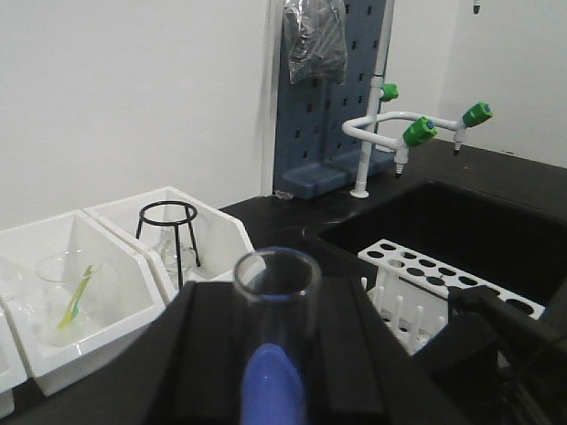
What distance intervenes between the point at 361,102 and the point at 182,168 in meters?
0.559

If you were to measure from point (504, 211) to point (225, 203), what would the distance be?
67.5 cm

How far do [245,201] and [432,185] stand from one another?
1.727 feet

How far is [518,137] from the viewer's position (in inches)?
57.36

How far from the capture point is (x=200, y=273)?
2.413 ft

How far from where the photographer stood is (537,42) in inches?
52.66

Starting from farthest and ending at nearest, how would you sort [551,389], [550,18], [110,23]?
1. [550,18]
2. [110,23]
3. [551,389]

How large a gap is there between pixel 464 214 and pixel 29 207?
3.246 ft

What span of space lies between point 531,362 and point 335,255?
0.533 meters

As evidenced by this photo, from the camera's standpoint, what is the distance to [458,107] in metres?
1.561

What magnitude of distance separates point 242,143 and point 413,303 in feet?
1.707

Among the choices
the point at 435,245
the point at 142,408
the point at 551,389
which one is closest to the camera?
the point at 142,408

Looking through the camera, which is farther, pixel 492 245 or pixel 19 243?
pixel 492 245

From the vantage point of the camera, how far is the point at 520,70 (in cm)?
139.2

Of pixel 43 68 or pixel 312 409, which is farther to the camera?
pixel 43 68

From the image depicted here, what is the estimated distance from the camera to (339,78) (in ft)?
3.268

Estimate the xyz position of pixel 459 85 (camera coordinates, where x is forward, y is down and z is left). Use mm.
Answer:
(1535, -432, -598)

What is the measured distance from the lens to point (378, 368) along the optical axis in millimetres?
84

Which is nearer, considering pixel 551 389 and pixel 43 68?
pixel 551 389

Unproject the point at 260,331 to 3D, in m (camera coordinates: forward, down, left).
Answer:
(0.091, 0.024, 0.005)

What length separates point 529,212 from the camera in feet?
3.519

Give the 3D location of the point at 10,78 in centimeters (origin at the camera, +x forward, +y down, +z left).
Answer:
(60.2, -18.3, 37.1)

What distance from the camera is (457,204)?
118.8cm
